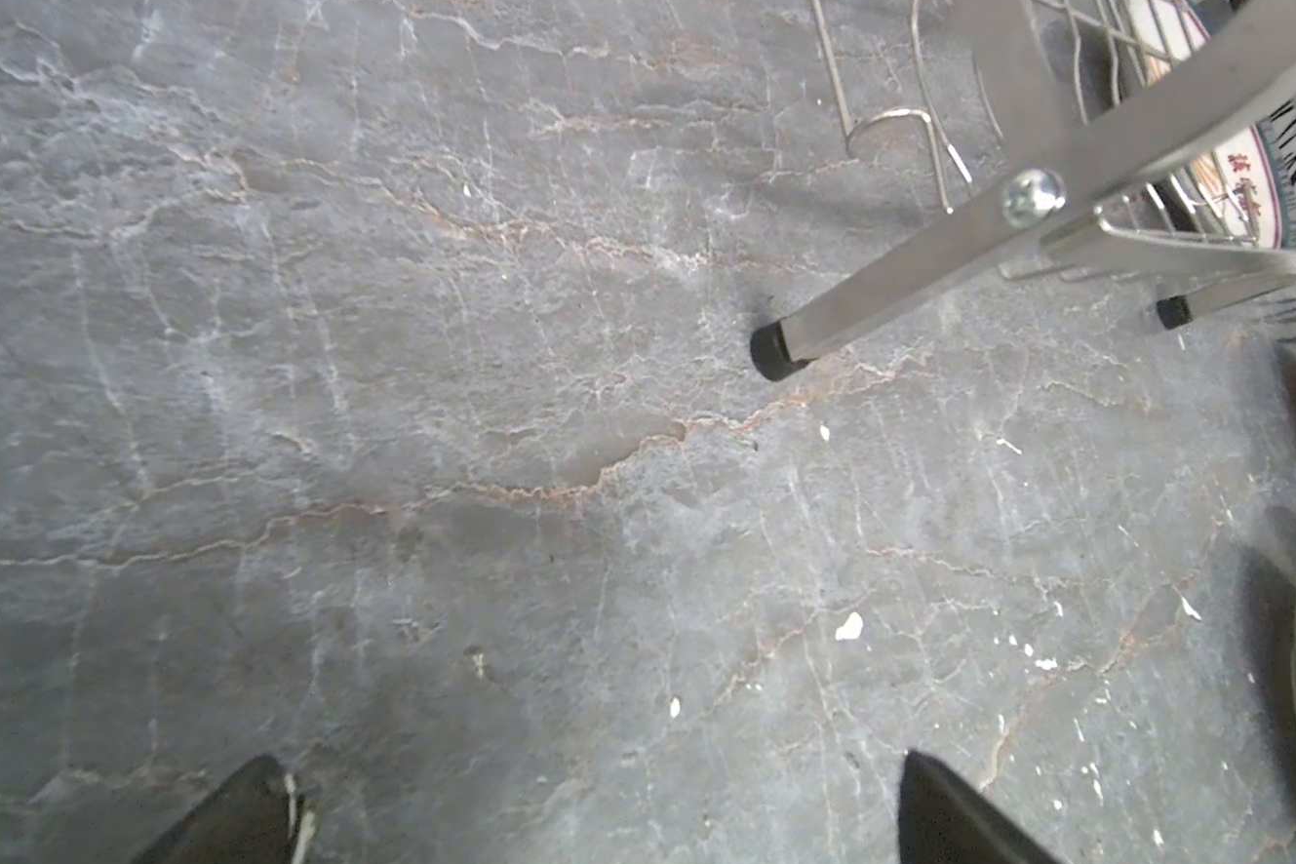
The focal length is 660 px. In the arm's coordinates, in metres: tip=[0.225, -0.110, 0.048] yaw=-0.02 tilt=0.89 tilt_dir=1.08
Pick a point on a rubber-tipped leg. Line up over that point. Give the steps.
Rubber-tipped leg: at (775, 363)
Spot straight below the gripper: (483, 744)
Gap right in the picture ≈ 0.082 m
Gap up in the picture ≈ 0.088 m
Picture right, in the arm's axes = (cos(yaw), sin(yaw)) = (cos(-0.02), sin(-0.02)) = (1.000, -0.020)
Picture up, in the arm's axes = (-sin(yaw), cos(yaw)) = (0.020, 1.000)
Move = gap right × picture right + gap up × picture up = 0.082 × (1.000, -0.020) + 0.088 × (0.020, 1.000) = (0.084, 0.086) m
Goal = tip + move = (0.225, -0.110) + (0.084, 0.086) = (0.309, -0.024) m
Distance to move = √(0.084² + 0.086²) = 0.120 m
Lined up before moving (within 0.02 m)? 0.120 ≥ 0.02, so no
